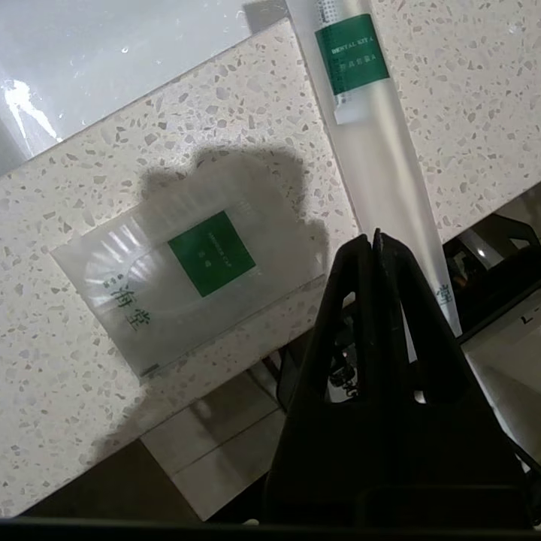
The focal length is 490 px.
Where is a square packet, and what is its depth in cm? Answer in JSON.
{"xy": [197, 277], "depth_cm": 21.9}
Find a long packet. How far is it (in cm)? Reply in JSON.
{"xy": [369, 142], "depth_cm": 22.5}
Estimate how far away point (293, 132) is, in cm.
22.6
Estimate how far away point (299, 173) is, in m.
0.229
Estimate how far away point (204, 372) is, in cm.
23.0
